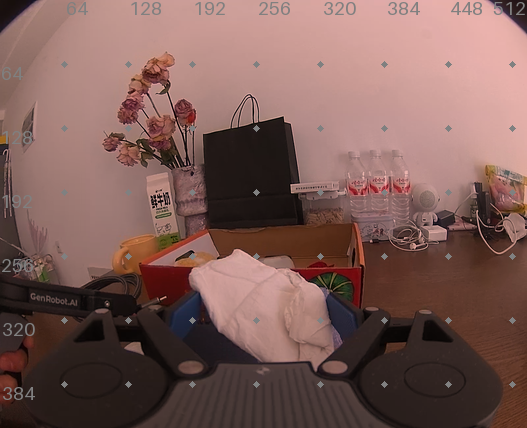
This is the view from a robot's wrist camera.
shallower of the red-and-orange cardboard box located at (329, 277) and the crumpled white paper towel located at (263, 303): The crumpled white paper towel
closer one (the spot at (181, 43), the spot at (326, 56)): The spot at (326, 56)
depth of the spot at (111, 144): 651 mm
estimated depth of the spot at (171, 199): 679 mm
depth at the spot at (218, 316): 124 mm
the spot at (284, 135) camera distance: 566 mm
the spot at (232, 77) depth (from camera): 671 mm
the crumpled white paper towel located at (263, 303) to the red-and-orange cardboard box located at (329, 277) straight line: 152 mm
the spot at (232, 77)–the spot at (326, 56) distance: 311 mm
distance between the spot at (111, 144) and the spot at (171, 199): 304 mm
